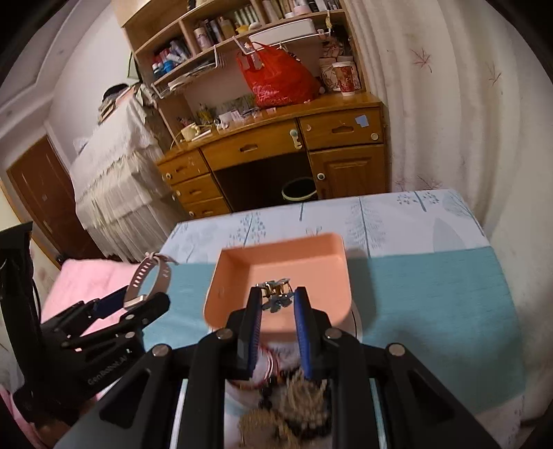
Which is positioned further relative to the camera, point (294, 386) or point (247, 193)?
point (247, 193)

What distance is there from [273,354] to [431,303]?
201 mm

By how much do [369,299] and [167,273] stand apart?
22.8 cm

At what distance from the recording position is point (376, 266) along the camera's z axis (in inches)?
10.30

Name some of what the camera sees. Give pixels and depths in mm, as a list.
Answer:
- peach tray (304, 263): 305 mm

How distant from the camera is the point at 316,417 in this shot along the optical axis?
5.99 inches

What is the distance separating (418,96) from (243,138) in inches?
28.08

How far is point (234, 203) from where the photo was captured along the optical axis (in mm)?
1209

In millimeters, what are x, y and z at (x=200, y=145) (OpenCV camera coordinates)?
(-370, -445, 908)

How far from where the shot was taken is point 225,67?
3.251ft

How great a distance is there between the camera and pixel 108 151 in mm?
1052

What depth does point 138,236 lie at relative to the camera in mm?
1369

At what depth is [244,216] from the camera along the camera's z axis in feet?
1.444

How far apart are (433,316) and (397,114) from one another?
0.596m

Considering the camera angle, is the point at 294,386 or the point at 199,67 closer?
the point at 294,386

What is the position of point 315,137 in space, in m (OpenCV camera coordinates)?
(0.156, -0.409, 0.784)

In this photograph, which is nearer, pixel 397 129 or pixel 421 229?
pixel 421 229

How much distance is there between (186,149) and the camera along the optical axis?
0.923m
